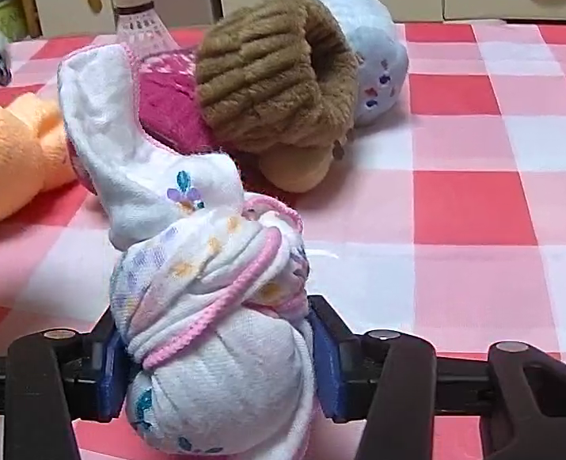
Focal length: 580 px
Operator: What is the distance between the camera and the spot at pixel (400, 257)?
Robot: Approximately 9.4 in.
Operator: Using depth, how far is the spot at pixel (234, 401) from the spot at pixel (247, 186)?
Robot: Approximately 7.2 in.
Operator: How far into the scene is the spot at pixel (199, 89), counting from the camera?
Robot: Approximately 9.5 in.
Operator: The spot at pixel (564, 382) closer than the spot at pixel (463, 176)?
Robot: Yes.
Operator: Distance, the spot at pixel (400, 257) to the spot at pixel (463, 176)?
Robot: Approximately 2.6 in.
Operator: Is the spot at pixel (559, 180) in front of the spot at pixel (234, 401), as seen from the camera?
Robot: No.
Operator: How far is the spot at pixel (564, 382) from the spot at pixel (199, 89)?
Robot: Approximately 7.8 in.
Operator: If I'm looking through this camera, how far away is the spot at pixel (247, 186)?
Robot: Approximately 11.2 in.
